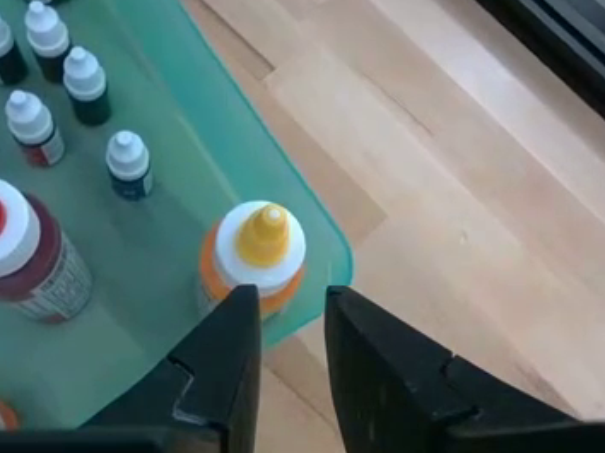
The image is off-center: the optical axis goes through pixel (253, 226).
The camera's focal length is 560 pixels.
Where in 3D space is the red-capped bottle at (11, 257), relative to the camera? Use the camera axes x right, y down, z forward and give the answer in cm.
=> (-6.8, 1.0, 15.7)
